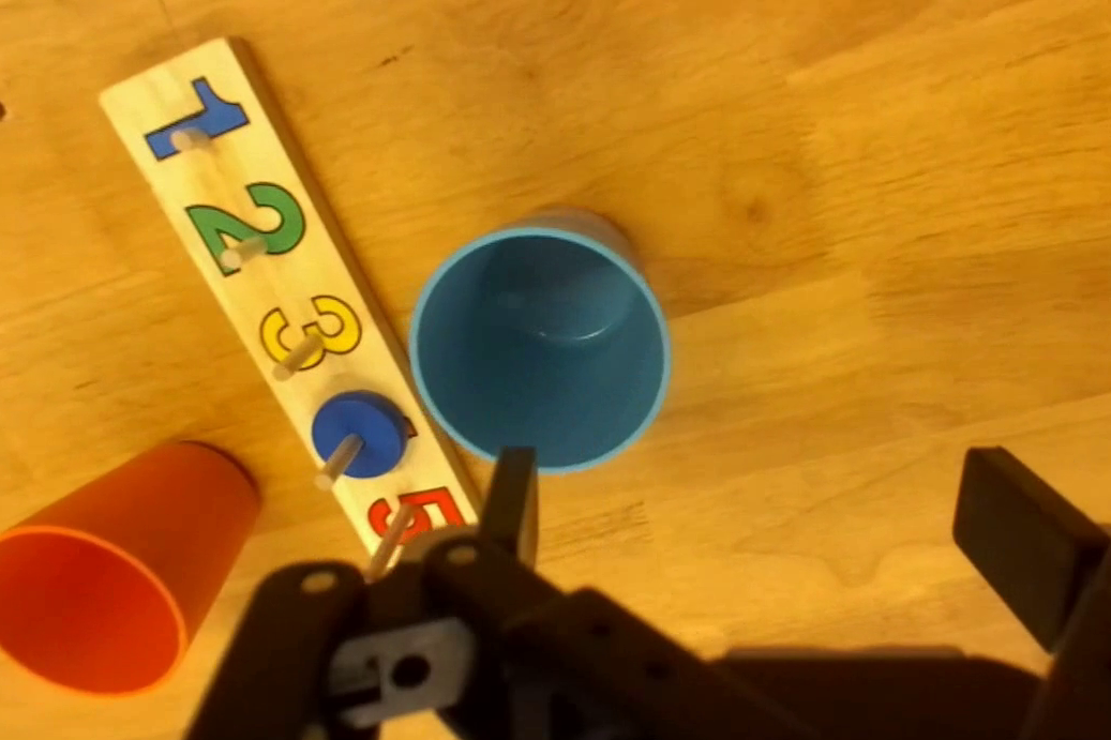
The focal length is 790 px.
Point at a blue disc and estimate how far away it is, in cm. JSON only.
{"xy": [360, 413], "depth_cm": 31.4}
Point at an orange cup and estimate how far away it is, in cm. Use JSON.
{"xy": [99, 579], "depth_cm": 33.5}
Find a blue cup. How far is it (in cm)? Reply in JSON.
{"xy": [541, 355], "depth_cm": 30.9}
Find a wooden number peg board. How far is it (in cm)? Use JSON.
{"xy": [194, 116], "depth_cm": 27.8}
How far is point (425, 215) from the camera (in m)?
0.300
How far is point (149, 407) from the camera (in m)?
0.341
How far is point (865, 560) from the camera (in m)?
0.352
